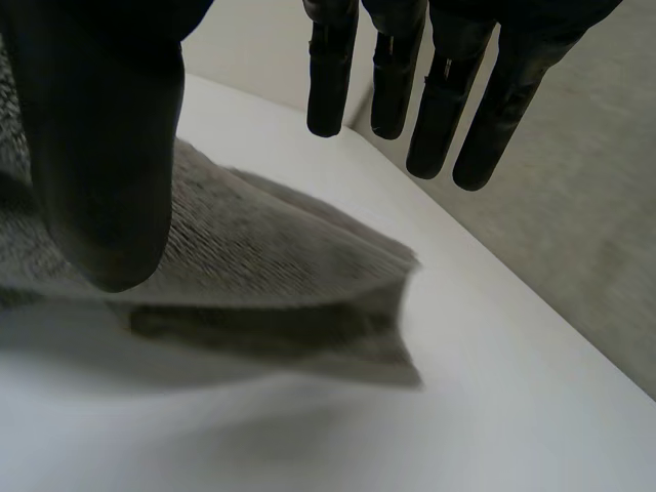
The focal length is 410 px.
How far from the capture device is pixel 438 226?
25.49 inches

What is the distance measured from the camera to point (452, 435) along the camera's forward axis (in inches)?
10.70

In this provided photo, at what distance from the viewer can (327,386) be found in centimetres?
25.4

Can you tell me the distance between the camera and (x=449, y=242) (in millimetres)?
609

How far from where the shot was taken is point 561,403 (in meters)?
0.379

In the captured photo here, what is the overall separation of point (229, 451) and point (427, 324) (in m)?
0.234

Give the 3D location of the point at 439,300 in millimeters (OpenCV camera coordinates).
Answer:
(122, 62, 429)

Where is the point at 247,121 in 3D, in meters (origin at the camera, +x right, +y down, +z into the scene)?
(-0.120, -0.189, 0.629)

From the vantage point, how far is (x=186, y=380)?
8.31 inches

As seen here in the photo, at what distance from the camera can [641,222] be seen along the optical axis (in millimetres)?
520

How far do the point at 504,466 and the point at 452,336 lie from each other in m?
0.127

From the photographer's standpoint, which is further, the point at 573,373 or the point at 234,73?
the point at 234,73

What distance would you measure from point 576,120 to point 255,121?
48.4 centimetres

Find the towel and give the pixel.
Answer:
(277,267)

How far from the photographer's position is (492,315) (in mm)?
468

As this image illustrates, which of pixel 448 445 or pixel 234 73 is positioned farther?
pixel 234 73

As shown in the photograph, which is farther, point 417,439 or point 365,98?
point 365,98

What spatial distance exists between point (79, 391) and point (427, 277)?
36.5 centimetres
